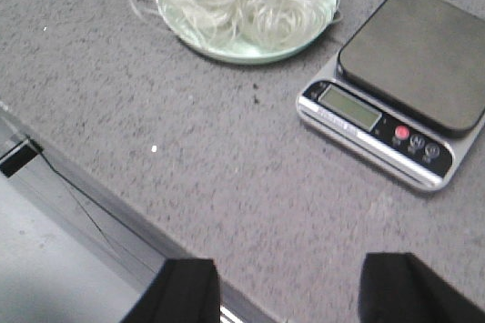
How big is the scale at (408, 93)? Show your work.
Real size ≈ 14.0 cm
Opposite edges: (348, 42), (483, 124)
Size in pixels = sqrt((483 - 348)^2 + (124 - 42)^2) = 158 px
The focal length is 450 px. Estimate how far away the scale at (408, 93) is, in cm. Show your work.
Depth = focal length * real size / size in pixels = 450 * 14.0 / 158 = 39.9 cm
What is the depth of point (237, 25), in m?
0.42
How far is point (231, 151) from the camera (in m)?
0.39
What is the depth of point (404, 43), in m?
0.42
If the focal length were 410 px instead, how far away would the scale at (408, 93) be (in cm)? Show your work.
Depth = focal length * real size / size in pixels = 410 * 14.0 / 158 = 36.3 cm
